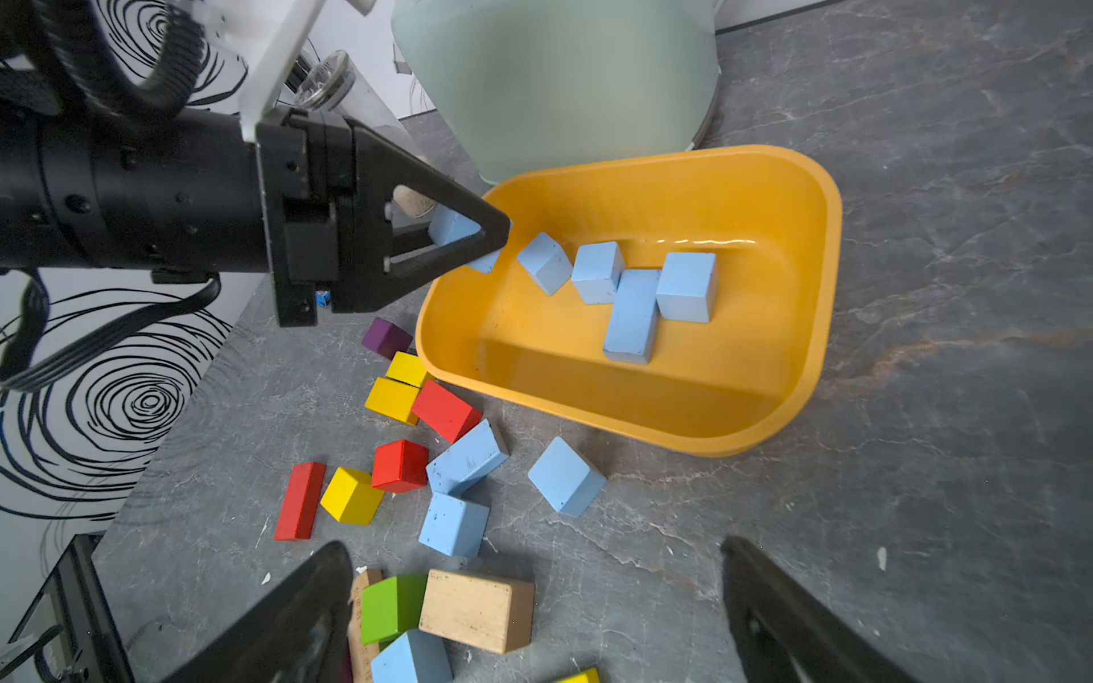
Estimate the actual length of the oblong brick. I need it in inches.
2.5

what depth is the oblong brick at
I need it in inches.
10.0

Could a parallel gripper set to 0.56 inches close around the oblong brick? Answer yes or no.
No

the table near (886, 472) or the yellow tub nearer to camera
table

